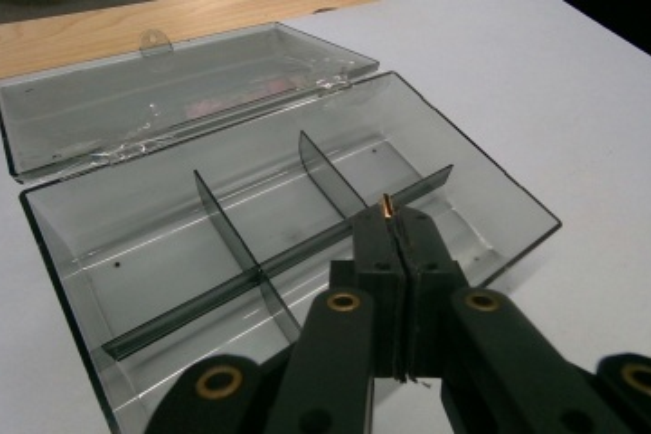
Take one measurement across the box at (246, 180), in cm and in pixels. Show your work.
True size ≈ 18.2 cm
Edge pixels: (47, 265), (426, 104)
Size in pixels = √((426 − 47)² + (265 − 104)²) = 412 px
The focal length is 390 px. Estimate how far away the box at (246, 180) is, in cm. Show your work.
Distance = focal length × true size / size in pixels = 390 × 18.2 / 412 = 17.2 cm
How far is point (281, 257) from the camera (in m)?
0.17
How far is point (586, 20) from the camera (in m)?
0.42
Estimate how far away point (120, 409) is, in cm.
11.5
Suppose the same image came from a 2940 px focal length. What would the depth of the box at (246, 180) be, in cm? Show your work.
Distance = focal length × true size / size in pixels = 2940 × 18.2 / 412 = 129.9 cm
